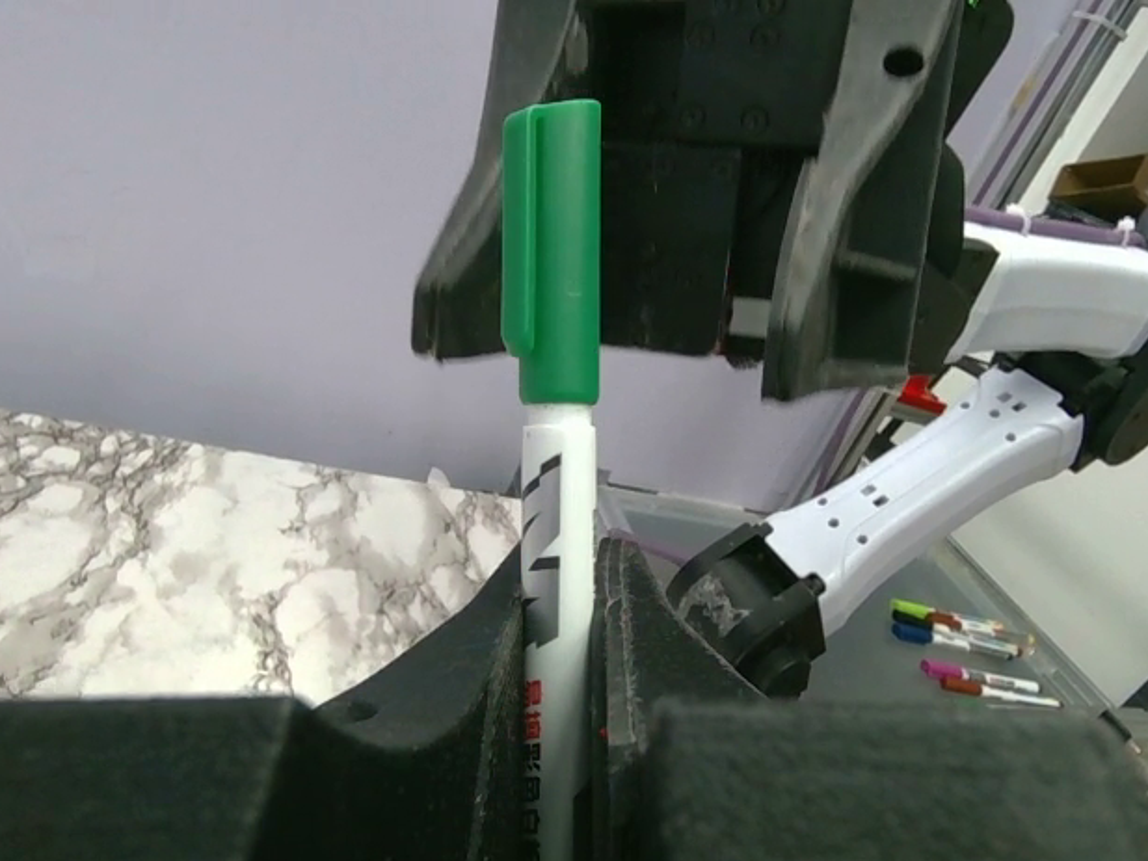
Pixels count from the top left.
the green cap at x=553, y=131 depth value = 10.6 centimeters
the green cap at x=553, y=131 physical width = 1.3 centimeters
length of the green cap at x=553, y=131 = 3.9 centimeters
